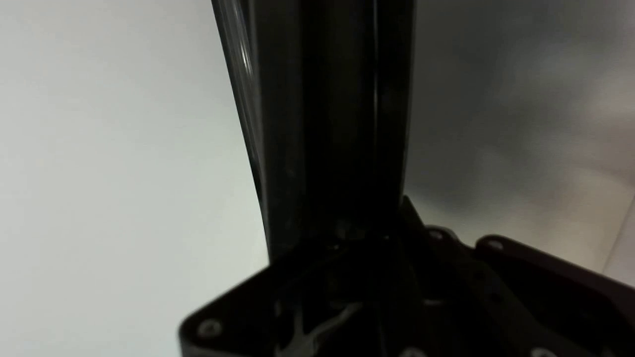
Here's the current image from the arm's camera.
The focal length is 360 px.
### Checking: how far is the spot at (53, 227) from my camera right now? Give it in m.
around 0.512 m

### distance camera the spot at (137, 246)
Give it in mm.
around 553 mm

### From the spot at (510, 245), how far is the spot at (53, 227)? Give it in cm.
around 58.8 cm

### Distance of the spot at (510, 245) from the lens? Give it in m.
around 0.119 m

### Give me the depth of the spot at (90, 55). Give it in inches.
around 16.1 in

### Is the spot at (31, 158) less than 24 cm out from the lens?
no

